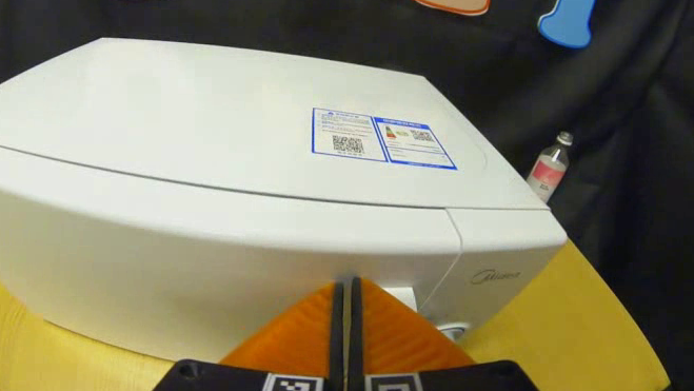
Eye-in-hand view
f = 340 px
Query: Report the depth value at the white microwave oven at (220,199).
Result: Measured from the camera, the white microwave oven at (220,199) is 12.5 cm away.
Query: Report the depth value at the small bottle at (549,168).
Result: Measured from the camera, the small bottle at (549,168) is 47.9 cm away.
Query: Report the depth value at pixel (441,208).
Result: Measured from the camera, pixel (441,208) is 15.1 cm away.
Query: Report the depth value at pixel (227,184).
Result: Measured from the camera, pixel (227,184) is 13.2 cm away.
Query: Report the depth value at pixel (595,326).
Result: Measured from the camera, pixel (595,326) is 35.2 cm away.
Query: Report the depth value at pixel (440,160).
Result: Measured from the camera, pixel (440,160) is 18.5 cm away.
